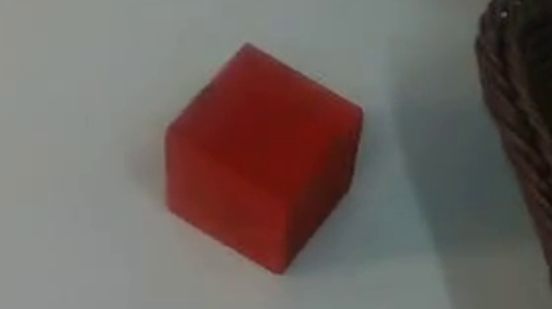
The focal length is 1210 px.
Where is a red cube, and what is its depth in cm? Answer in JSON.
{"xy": [261, 156], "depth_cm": 40.1}
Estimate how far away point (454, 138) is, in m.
0.480
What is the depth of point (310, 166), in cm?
40.2
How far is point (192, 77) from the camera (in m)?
0.475
